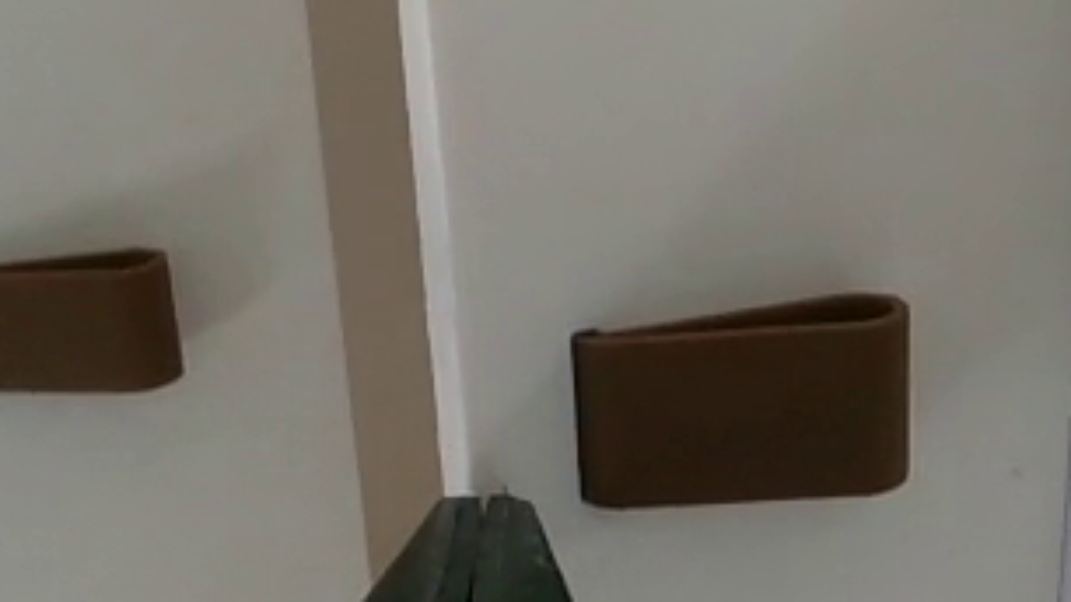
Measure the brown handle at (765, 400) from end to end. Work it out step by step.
True size ≈ 3.8 cm
Edge pixels: (574, 411), (909, 392)
Size in the image = √((909 − 574)² + (411 − 392)²) = 336 px
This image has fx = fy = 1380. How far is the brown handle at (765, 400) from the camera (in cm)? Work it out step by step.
Depth = focal length × true size / size in the image = 1380 × 3.8 / 336 = 15.6 cm
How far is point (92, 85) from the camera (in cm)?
21.9
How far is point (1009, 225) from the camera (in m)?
0.16
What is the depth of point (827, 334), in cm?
15.2
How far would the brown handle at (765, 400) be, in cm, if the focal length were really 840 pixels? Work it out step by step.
Depth = focal length × true size / size in the image = 840 × 3.8 / 336 = 9.5 cm
